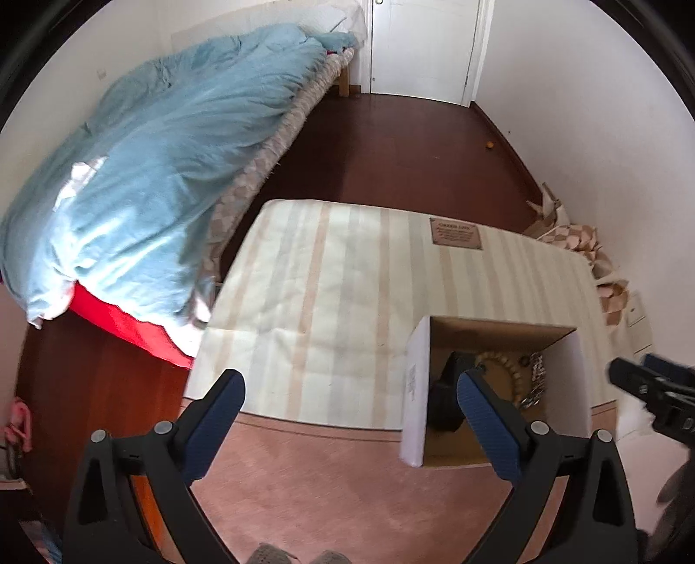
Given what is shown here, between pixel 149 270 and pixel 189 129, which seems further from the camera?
pixel 189 129

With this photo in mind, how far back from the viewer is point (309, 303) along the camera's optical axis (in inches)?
11.64

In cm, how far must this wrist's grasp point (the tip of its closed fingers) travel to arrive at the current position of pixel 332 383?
13.3

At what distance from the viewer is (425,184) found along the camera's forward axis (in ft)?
3.627

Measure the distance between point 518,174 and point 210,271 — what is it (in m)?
1.613

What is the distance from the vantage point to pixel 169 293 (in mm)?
277

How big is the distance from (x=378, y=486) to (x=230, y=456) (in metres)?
0.146

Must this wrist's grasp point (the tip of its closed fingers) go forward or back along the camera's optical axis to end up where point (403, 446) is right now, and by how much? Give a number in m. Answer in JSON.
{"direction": "forward", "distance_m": 0.076}

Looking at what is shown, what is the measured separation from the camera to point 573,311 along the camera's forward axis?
287 mm

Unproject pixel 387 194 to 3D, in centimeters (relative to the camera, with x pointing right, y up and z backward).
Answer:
(15.9, 42.4, -106.2)

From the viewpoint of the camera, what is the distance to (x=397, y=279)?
0.311m

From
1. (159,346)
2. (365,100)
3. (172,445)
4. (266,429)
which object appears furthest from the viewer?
(365,100)

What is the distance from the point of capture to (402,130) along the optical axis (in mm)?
1391

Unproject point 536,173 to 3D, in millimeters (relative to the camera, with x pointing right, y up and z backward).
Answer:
(978, 635, -1033)

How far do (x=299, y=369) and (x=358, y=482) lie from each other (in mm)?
128

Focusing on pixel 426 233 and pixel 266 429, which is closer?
pixel 266 429

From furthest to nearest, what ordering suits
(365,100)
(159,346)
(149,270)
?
(365,100), (159,346), (149,270)

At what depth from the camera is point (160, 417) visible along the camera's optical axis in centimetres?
60.1

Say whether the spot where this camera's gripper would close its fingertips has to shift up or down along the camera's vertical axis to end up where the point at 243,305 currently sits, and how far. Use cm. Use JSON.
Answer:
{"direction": "up", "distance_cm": 2.2}

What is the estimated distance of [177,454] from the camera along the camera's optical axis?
56mm

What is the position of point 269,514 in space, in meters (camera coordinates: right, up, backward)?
(-0.077, -0.210, -0.182)

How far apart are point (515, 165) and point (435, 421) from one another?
5.353ft

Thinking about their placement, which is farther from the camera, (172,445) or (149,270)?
(149,270)

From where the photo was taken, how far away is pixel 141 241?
0.234m

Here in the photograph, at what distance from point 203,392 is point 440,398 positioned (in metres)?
0.238

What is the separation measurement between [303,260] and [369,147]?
3.966ft

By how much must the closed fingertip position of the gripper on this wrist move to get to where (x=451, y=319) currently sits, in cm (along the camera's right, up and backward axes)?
(8.5, 1.4, -8.0)
